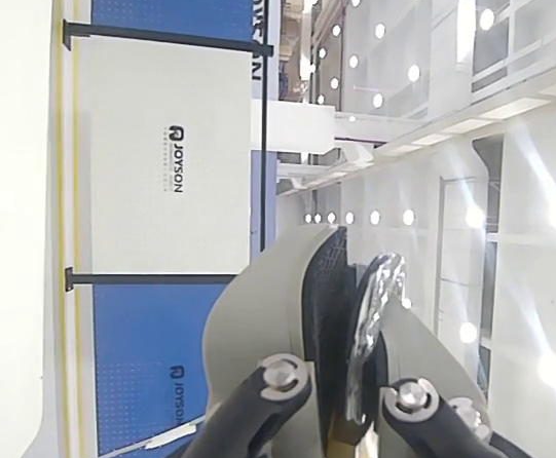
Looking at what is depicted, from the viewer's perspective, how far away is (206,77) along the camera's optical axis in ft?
10.133

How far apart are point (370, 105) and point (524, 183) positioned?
4.059 meters

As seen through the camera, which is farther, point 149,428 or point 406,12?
point 406,12

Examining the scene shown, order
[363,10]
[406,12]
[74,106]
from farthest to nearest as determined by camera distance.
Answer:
[363,10]
[406,12]
[74,106]

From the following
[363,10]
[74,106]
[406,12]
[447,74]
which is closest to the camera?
[74,106]

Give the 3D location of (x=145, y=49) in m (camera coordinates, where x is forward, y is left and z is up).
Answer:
(3.062, 0.752, 1.027)

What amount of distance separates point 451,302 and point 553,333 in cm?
208.0

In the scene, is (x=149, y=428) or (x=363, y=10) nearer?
(x=149, y=428)

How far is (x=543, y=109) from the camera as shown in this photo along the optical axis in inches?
304.50

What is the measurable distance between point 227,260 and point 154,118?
3.069 ft

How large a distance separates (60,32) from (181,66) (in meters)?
0.653

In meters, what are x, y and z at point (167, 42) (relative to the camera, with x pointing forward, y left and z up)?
(3.064, 0.632, 1.074)

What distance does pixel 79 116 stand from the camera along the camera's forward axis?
10.064ft

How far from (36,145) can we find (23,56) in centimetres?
9.8

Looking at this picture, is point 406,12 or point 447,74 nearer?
point 447,74

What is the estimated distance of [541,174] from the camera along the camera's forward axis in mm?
7661

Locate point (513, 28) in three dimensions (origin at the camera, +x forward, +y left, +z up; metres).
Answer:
(7.617, -3.745, 3.251)

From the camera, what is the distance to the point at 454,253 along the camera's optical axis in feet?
29.775

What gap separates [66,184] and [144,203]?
0.440 metres

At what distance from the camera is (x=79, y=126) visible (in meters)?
3.073

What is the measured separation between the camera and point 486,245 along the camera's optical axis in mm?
8554

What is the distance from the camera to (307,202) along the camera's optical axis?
11.606 meters

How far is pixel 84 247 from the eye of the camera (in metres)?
3.117
